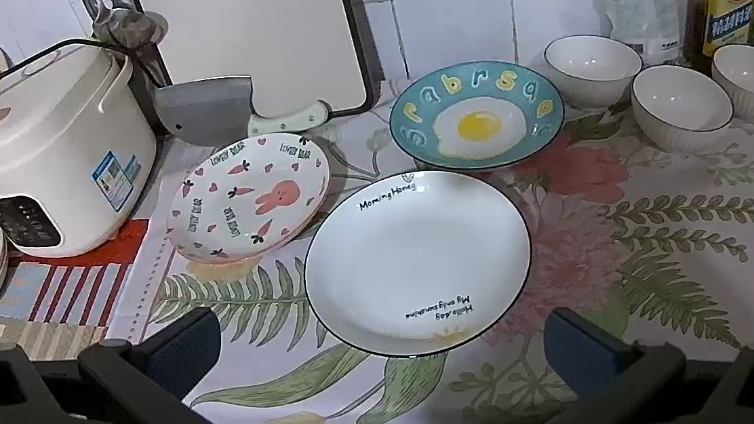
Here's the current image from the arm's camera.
Prompt: Which way would you flick the cleaver, left or right from the camera's view, to widen its gap to the rice cooker?
Response: Right.

Prompt: Working right-to-left across the frame, which of the cleaver and the rice cooker gets handled last, the rice cooker or the cleaver?
Response: The rice cooker.

